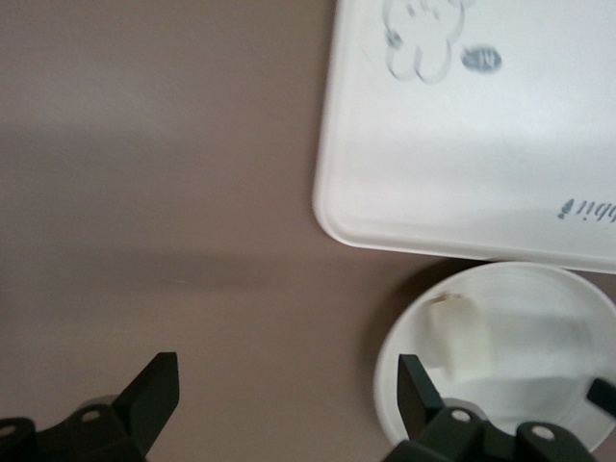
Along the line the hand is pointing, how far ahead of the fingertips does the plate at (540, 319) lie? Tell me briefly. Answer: The approach depth from the fingertips to the plate at (540, 319) is about 5.4 inches.
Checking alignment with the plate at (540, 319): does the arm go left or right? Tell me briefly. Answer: To grasp the plate at (540, 319), the jaws have to slide right.
